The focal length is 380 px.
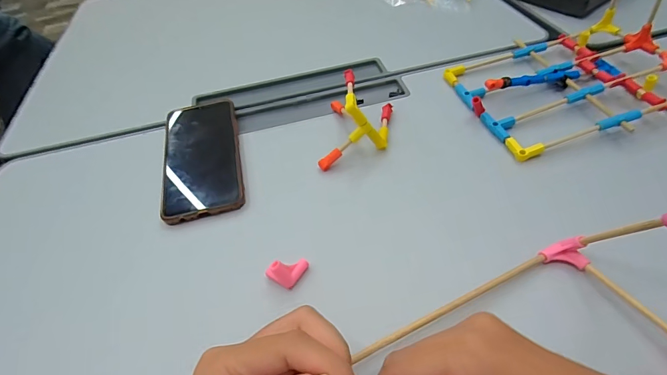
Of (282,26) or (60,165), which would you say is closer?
(60,165)

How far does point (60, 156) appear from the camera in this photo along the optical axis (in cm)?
42.8

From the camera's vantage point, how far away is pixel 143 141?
49.9 centimetres

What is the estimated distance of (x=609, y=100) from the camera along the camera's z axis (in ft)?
1.332

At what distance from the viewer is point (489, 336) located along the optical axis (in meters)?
0.189

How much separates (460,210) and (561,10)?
0.392m

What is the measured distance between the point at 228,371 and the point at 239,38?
0.612m

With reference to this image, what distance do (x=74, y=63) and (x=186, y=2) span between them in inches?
8.65

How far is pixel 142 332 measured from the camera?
0.481 metres

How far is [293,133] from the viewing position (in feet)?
1.362

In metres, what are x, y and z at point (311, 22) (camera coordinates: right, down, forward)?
(-0.039, -0.286, 0.662)

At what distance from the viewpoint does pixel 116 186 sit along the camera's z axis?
18.48 inches

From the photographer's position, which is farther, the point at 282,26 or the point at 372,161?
the point at 282,26

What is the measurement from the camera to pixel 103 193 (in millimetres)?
458

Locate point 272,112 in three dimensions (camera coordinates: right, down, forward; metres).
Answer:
(-0.072, -0.088, 0.449)

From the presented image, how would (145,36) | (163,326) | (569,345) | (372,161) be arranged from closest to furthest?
(569,345)
(372,161)
(163,326)
(145,36)

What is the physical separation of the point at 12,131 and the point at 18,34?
1.181 meters

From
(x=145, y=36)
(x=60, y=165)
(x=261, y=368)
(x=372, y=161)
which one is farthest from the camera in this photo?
(x=145, y=36)

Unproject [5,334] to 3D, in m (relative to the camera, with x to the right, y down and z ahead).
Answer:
(-0.309, 0.138, 0.360)

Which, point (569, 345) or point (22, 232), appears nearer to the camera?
point (569, 345)

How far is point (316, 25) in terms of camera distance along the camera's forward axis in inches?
25.95

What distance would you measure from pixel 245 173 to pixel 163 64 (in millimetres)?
366

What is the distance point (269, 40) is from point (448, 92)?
0.375 m
